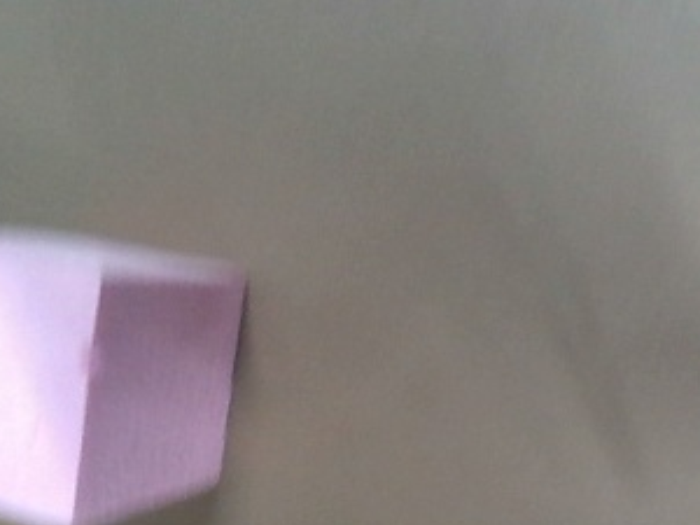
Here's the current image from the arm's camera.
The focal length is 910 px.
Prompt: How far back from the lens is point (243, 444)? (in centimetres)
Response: 25.9

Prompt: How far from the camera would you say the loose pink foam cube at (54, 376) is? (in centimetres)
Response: 21.0

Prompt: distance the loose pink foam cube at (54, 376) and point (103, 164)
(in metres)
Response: 0.090

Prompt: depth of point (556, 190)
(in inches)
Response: 8.8

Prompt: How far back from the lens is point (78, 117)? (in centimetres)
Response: 28.6

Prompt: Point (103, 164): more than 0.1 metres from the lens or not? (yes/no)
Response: yes

